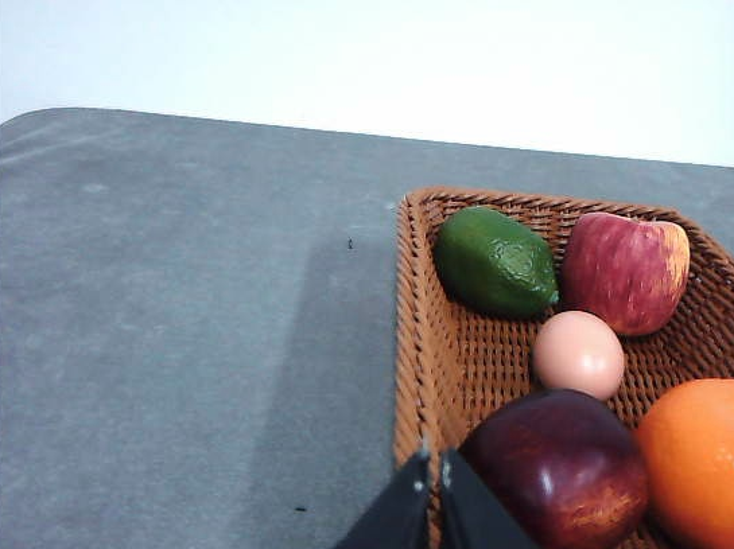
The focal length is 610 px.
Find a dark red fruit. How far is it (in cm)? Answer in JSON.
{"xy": [558, 468], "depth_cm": 19.8}
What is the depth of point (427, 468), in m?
0.12
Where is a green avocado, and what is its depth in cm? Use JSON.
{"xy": [497, 260], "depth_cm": 34.9}
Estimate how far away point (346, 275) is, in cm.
42.5
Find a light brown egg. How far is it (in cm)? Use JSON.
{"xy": [579, 355], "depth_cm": 28.9}
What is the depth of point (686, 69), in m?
0.69
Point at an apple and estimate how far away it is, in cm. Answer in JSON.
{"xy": [626, 271], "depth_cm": 33.4}
